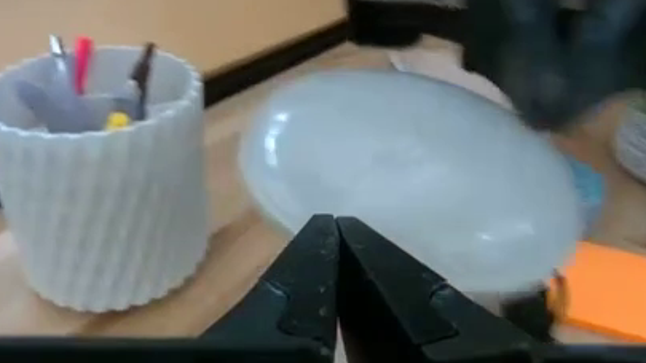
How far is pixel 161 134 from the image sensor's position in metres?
0.244

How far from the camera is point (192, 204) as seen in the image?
0.943 feet

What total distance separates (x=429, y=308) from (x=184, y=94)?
0.810 feet

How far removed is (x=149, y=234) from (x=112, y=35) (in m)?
0.507

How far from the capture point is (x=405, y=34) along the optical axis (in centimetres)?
23.5

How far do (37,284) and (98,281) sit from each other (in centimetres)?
4.0

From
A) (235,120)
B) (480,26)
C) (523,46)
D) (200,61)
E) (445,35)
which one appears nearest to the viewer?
(523,46)

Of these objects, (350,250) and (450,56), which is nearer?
(350,250)

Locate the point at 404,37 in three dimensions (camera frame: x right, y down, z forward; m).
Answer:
(0.037, -0.066, 0.235)

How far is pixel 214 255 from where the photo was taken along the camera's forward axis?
0.340 m

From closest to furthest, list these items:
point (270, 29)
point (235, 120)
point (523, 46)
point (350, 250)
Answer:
point (350, 250) → point (523, 46) → point (235, 120) → point (270, 29)

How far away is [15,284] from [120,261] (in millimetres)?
92

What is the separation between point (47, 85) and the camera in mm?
282

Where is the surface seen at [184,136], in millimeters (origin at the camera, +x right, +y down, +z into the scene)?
(-71, -23, 259)

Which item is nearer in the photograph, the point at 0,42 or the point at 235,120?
the point at 235,120

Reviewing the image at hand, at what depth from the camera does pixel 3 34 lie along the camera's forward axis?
0.664 m

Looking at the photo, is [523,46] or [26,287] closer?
[523,46]

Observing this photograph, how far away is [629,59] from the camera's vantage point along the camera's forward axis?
16.6 cm

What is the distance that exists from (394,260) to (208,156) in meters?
0.370

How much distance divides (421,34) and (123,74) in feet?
0.603

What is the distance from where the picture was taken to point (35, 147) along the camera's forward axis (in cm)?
22.2

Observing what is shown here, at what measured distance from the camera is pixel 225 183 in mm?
405

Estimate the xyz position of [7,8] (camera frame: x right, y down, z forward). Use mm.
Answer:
(-501, -274, 758)
